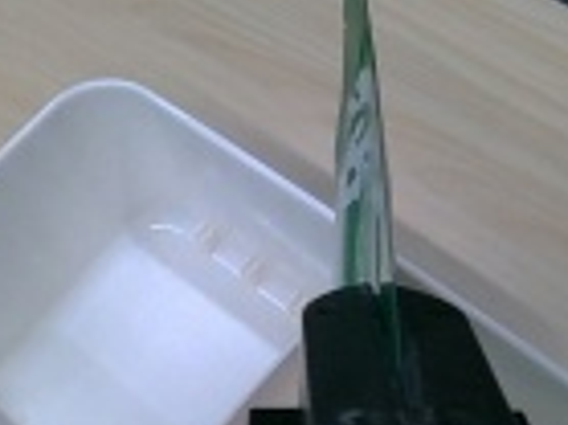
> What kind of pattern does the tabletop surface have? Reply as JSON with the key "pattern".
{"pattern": "wood grain"}
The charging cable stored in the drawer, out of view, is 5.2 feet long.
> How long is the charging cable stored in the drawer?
The charging cable is 5.2 feet long.
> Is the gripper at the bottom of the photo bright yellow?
No, the gripper is not bright yellow; it is black.
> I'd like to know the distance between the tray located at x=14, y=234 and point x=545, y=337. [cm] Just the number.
21.0
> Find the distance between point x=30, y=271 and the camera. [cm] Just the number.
34.6
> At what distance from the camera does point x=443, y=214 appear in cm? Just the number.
38.2
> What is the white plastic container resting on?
The white plastic container is resting on a light wooden-looking surface.
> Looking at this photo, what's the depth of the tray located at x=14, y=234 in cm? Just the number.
32.6
